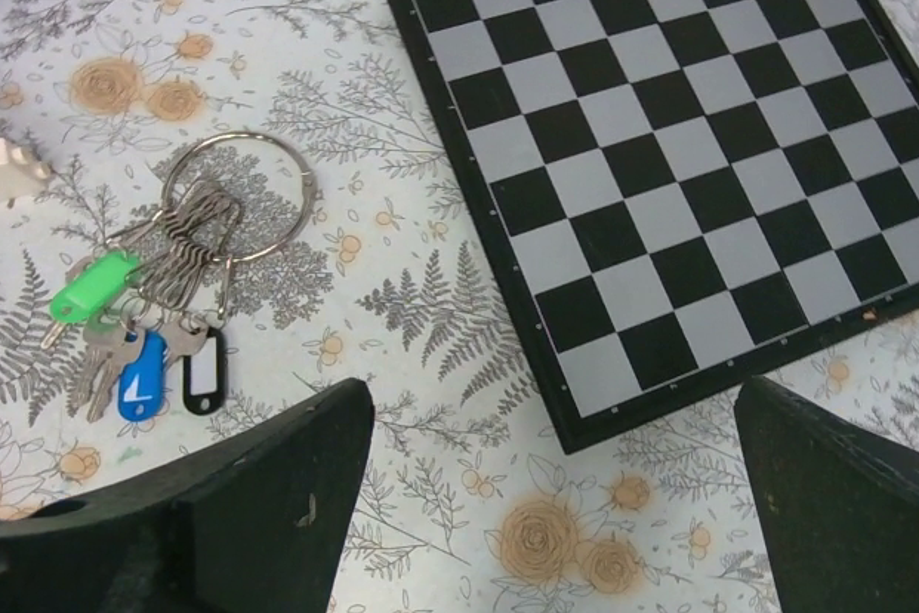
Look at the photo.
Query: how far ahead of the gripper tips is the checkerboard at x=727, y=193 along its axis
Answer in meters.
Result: 0.219
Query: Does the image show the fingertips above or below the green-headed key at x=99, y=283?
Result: below
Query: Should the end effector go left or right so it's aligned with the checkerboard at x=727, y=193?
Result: right
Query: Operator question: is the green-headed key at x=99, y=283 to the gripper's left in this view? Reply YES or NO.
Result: YES
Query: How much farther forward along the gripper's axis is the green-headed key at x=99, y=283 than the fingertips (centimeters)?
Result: 14.6
